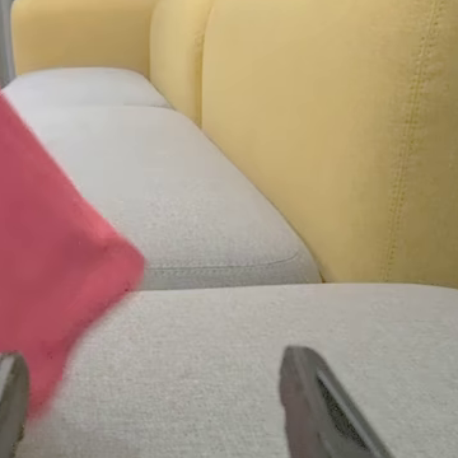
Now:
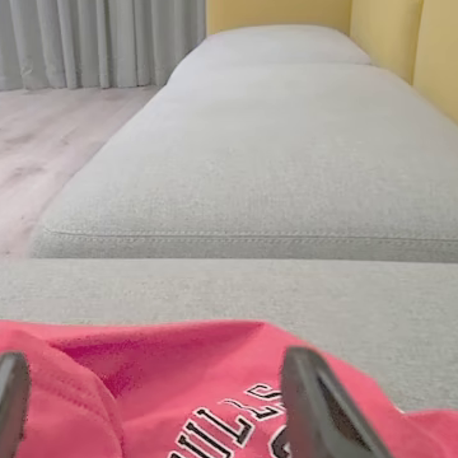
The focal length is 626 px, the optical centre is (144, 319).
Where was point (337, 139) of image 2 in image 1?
[121, 178]
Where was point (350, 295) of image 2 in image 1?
[107, 325]
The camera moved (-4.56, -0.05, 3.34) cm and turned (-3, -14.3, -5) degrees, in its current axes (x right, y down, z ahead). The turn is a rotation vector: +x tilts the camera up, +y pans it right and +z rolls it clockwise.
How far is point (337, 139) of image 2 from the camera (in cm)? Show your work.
Match in image 1: (121, 178)
Lens distortion: small
Corrected for the turn = (121, 178) rotated by (3, 14.3, 5) degrees = (294, 144)
Disparity in x = 294 - 337 = -43 px
Pixels from centre = 294 - 144 = 150 px
Depth = (focal length · move right - pixels from centre · move ahead) / disparity = (626 · (-4.56) - 150 · 3.34) / (-43) = (-2854.56 - 501) / (-43) = -3355.56 / (-43) = 78.0 cm
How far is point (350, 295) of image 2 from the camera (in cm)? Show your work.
Match in image 1: (107, 325)
Lens distortion: small
Corrected for the turn = (107, 325) rotated by (3, 14.3, 5) degrees = (266, 296)
Disparity in x = 266 - 350 = -84 px
Pixels from centre = 266 - 144 = 122 px
Depth = (focal length · move right - pixels from centre · move ahead) / disparity = (626 · (-4.56) - 122 · 3.34) / (-84) = (-2854.56 - 407.48) / (-84) = -3262.04 / (-84) = 38.8 cm
